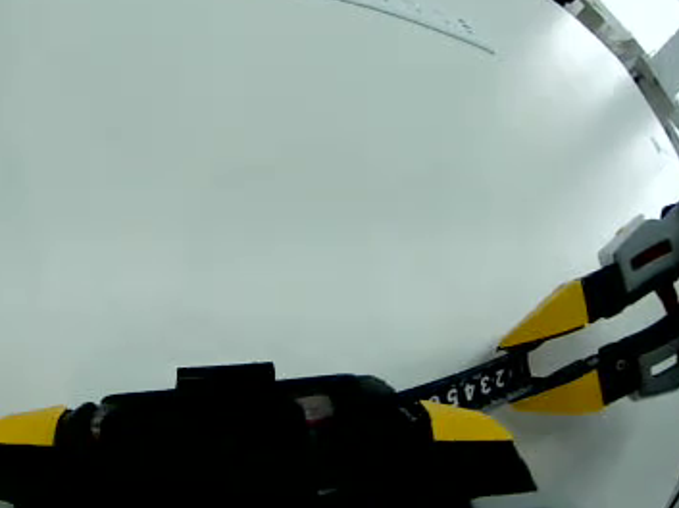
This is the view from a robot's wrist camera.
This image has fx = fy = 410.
How far off is the point at (75, 203) from whoever took this picture?
Answer:
13.7 cm
Estimate the distance between the camera and the point at (489, 356).
Answer:
21.1 cm
How much distance separates the camera from the point at (404, 295)?
Answer:
19.8 cm
